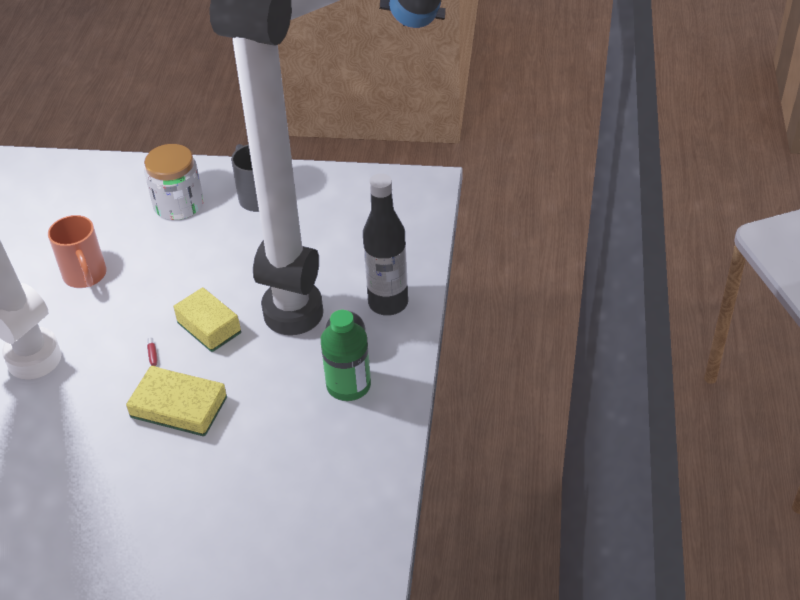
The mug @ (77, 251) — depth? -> 171 cm
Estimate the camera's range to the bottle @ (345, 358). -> 153 cm
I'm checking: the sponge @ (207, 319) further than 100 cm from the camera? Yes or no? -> yes
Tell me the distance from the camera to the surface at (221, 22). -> 134 cm
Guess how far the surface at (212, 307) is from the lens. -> 168 cm
